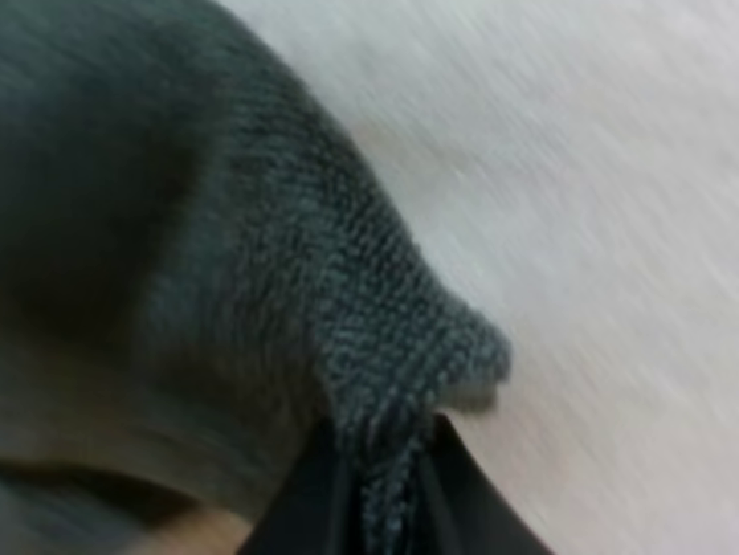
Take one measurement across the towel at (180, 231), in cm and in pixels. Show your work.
Real span ≈ 14.4 cm
Edges: (125, 473), (230, 15)
Span in the image = sqrt((230 - 125)^2 + (473 - 15)^2) = 470 px
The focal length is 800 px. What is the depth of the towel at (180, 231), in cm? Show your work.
Distance from the camera = focal length * real span / span in the image = 800 * 14.4 / 470 = 24.5 cm
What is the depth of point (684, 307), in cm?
31.3
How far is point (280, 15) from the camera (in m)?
0.262
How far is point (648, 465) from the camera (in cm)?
30.1
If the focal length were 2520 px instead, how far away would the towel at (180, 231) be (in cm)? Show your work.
Distance from the camera = focal length * real span / span in the image = 2520 * 14.4 / 470 = 77.2 cm
